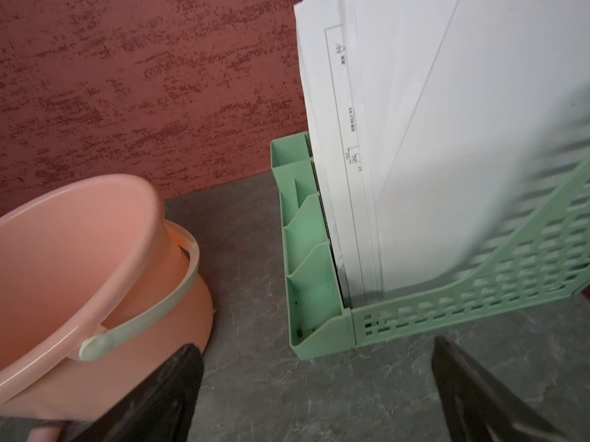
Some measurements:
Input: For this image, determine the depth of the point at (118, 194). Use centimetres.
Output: 30.0cm
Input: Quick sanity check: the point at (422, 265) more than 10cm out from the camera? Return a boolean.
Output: true
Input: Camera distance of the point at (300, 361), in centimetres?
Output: 29.6cm
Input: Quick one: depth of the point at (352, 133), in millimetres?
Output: 189mm
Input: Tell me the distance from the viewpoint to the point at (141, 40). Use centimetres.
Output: 39.8cm
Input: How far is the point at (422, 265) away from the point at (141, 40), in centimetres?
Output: 49.9cm
